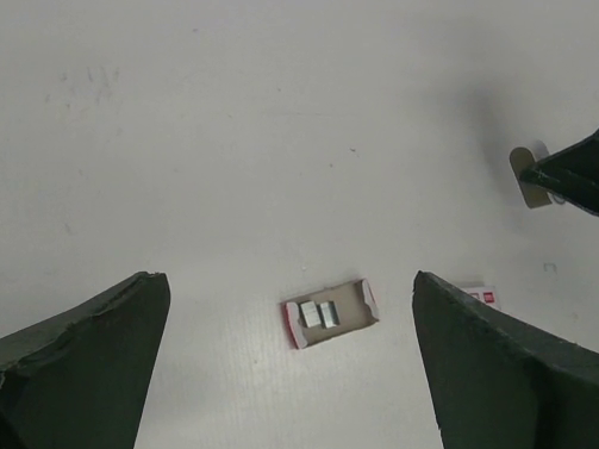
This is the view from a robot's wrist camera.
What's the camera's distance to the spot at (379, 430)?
Approximately 37.6 cm.
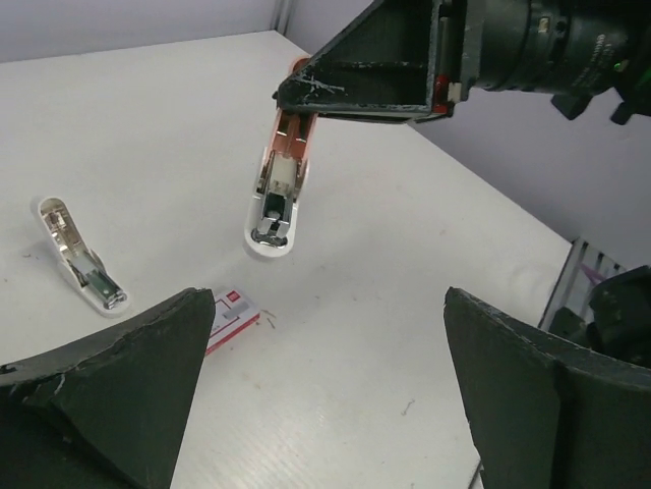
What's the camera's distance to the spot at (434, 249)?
Approximately 53.3 cm.
